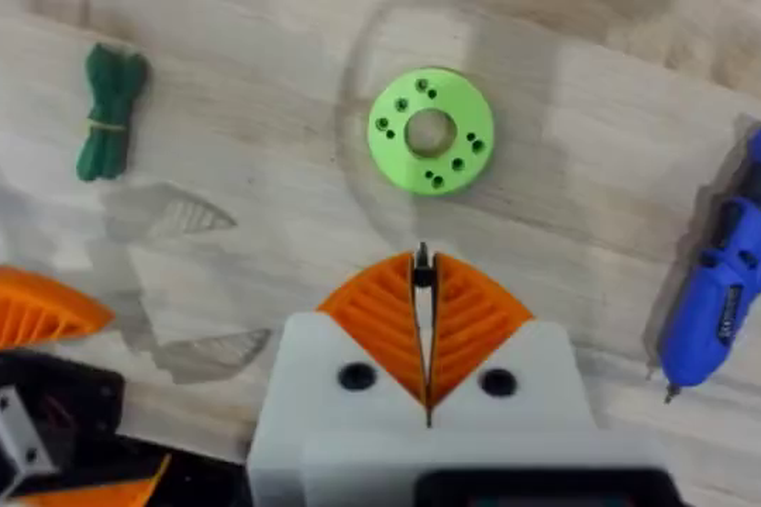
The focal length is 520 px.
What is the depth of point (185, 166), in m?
0.395
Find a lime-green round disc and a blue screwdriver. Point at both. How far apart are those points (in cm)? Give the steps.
Lime-green round disc: pixel (429, 89), depth ≈ 35.1 cm
Blue screwdriver: pixel (757, 216), depth ≈ 36.2 cm
Difference in the image plane ≈ 24.6 cm
Depth difference = 36.2 − 35.1 = 1.1 cm
Total distance = √(difference in the image plane² + depth difference²) = √(24.6² + 1.1²) = 24.6 cm
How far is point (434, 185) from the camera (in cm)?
38.1
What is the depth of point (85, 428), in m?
0.472
